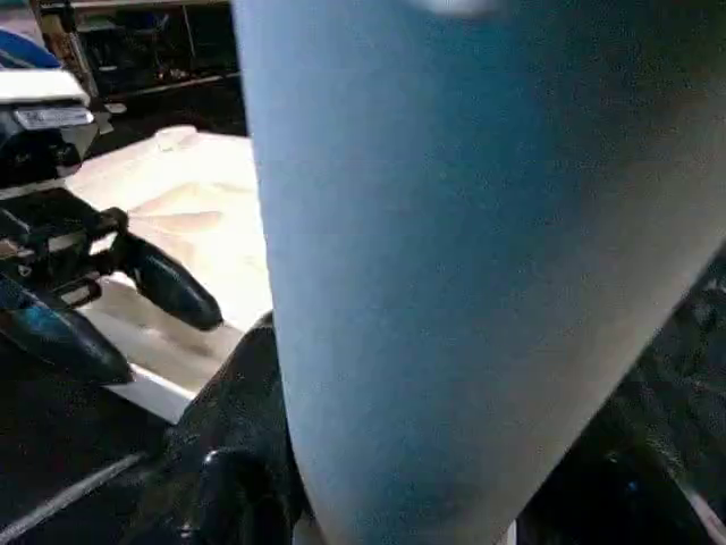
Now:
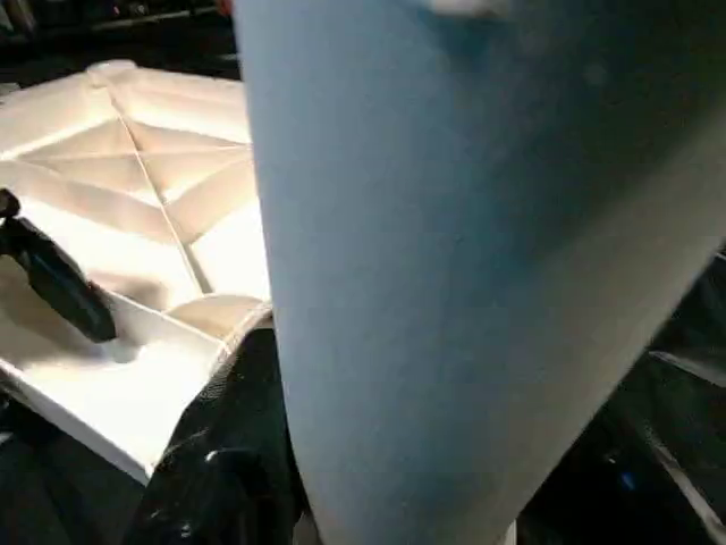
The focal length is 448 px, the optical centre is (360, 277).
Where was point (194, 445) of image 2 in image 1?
on the gripper
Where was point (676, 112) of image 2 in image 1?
on the gripper
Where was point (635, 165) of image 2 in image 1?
on the gripper
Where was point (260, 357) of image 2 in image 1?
on the gripper
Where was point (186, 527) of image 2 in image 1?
on the gripper
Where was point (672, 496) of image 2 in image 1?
on the gripper
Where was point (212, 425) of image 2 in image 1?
on the gripper
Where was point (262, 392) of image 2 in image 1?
on the gripper
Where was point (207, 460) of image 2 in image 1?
on the gripper
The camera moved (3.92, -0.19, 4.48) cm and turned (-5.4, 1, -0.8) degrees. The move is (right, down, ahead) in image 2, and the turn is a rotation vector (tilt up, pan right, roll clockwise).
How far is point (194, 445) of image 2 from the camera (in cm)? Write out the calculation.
In image 1: it moves with the camera, so can't triangulate
Depth by eye ≈ 6.8 cm
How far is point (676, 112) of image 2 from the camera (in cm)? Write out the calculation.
In image 1: it moves with the camera, so can't triangulate
Depth by eye ≈ 3.6 cm
